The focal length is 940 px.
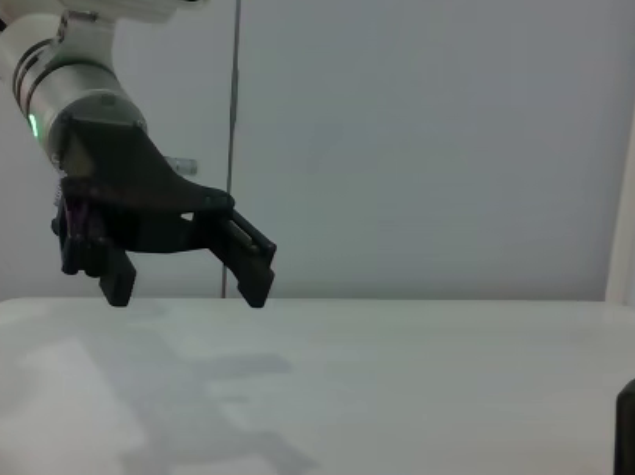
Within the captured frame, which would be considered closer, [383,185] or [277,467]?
[277,467]

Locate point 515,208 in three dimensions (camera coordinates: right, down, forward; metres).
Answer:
(0.188, -0.027, 0.909)

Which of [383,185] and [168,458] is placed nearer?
[168,458]

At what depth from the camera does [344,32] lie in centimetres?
82.3

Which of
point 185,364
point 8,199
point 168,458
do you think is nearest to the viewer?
point 168,458

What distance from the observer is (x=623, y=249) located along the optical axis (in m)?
0.926

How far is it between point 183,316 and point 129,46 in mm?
229

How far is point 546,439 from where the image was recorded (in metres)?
0.597

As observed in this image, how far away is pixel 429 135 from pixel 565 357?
0.236 m

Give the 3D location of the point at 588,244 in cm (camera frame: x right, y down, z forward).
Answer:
(26.4, 0.7, 93.6)

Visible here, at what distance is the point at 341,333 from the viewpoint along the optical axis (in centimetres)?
76.6

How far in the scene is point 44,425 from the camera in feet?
1.783

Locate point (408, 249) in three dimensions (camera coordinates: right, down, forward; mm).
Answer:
(86, 11, 893)

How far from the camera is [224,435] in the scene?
0.553 metres

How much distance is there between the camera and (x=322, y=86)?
83.2cm

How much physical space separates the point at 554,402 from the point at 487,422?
72 mm

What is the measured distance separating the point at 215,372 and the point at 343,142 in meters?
0.284

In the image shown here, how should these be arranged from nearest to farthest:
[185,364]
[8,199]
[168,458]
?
[168,458]
[185,364]
[8,199]

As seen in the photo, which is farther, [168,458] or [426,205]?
[426,205]

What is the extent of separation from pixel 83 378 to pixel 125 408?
5.6 centimetres

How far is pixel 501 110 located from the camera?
2.880ft

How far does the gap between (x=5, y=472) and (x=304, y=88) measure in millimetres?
451

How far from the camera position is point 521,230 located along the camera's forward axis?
916 millimetres
